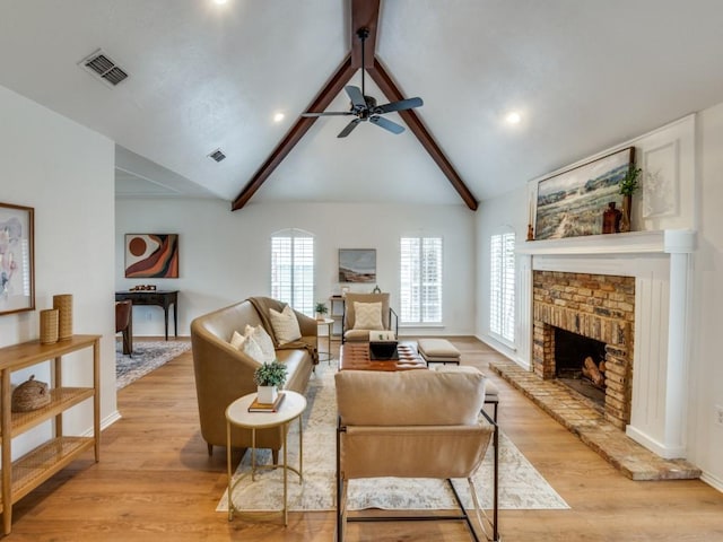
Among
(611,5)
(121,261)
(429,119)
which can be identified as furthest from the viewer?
(121,261)

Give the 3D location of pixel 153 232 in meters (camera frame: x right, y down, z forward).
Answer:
(-4.19, -0.78, 7.19)

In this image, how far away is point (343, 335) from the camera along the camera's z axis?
5.75m

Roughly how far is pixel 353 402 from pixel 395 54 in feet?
13.3

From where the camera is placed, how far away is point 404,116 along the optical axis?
5.37 meters

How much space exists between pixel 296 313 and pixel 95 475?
295cm

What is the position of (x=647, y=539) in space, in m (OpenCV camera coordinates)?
(1.71, 1.61, 2.14)

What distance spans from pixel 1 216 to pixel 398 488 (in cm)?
339

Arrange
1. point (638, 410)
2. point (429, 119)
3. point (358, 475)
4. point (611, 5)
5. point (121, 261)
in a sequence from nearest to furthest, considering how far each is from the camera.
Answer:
point (358, 475)
point (611, 5)
point (638, 410)
point (429, 119)
point (121, 261)

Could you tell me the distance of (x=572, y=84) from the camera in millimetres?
3248

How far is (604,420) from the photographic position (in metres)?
3.48

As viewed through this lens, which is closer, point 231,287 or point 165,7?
point 165,7

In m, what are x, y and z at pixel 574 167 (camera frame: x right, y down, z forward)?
(2.45, -1.19, 4.12)

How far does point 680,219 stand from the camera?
2834mm

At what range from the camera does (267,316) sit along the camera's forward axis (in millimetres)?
4855

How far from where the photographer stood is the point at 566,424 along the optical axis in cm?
347

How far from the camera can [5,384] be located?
6.77ft

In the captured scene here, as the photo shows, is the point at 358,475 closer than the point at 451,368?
Yes

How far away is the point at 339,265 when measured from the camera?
743 cm

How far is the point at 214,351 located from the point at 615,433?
3.59 m

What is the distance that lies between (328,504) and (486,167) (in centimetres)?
506

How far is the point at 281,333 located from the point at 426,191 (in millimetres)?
4100
